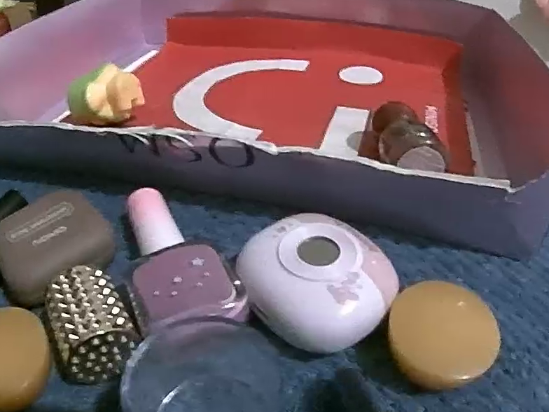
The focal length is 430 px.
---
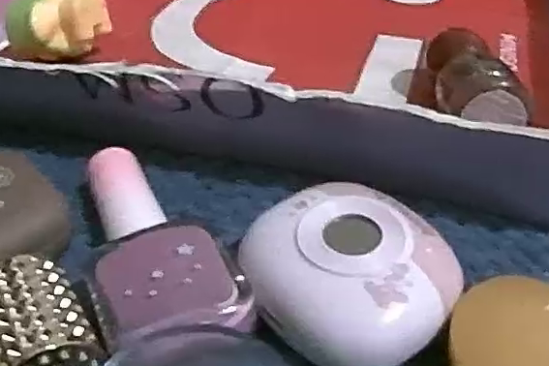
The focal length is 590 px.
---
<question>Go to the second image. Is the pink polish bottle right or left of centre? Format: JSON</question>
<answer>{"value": "left"}</answer>
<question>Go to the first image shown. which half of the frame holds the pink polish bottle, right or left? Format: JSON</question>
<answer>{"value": "left"}</answer>
